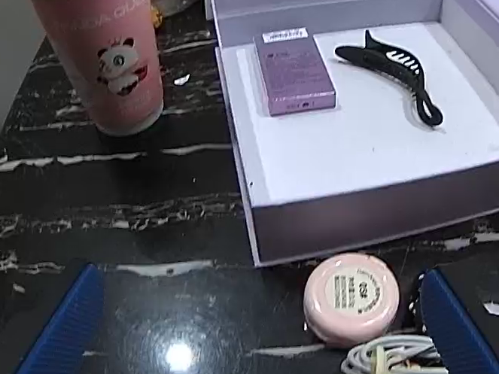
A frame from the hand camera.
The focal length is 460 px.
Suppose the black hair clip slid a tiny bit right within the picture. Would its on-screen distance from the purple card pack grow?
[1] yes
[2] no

1

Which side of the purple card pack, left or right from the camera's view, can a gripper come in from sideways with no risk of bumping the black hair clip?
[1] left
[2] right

1

